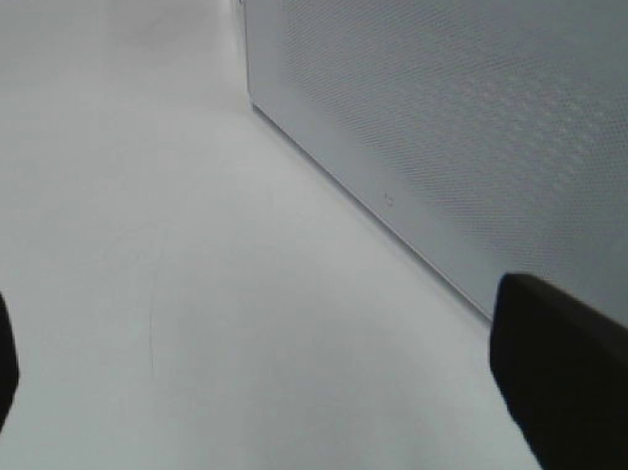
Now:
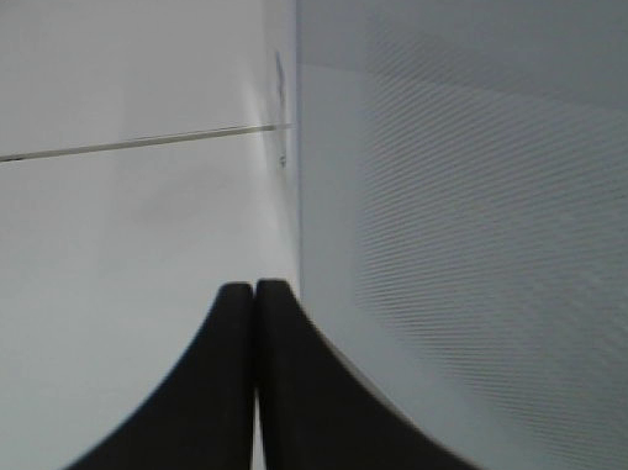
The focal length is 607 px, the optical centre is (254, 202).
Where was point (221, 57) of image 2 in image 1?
out of view
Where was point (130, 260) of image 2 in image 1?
[127, 69]
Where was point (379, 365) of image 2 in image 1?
[292, 128]
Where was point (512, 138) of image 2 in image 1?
out of view
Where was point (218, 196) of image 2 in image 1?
[192, 27]
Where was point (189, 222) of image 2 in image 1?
[170, 45]
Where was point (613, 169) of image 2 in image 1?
out of view
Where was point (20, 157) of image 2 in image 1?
out of view
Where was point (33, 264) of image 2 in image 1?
[56, 70]
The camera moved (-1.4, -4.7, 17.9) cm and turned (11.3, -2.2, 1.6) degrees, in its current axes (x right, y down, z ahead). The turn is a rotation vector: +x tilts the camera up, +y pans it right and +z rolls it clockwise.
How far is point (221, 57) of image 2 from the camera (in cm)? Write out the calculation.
In image 1: out of view, so can't triangulate
Depth ≈ 66.7 cm
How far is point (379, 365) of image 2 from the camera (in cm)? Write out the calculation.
In image 1: (292, 128)
Lens distortion: small
Corrected for the turn = (292, 128) rotated by (-11.3, 2.2, -1.6) degrees = (315, 247)
Disparity in y = 247 − 365 = -118 px
Pixels from centre = 247 − 202 = 45 px
Depth = (focal length × move down − pixels from centre × move ahead) / disparity = (607 × (-4.7) − 45 × 17.9) / (-118) = (-2852.9 − 805.5) / (-118) = -3658.4 / (-118) = 31.0 cm
